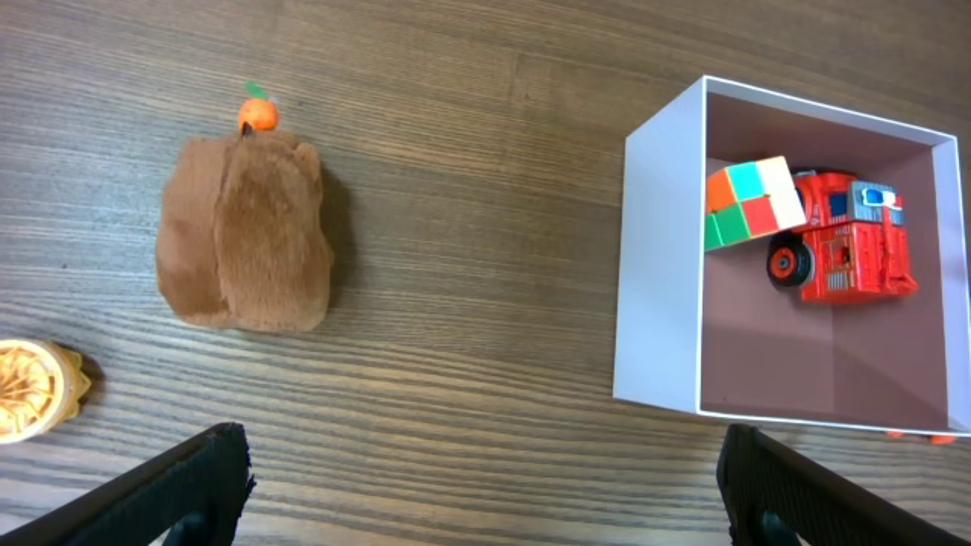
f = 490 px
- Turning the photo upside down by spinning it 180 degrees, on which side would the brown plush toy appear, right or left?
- right
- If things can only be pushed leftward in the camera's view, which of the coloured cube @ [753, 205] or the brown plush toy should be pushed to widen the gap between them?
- the brown plush toy
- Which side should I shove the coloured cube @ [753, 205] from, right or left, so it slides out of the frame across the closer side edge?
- left
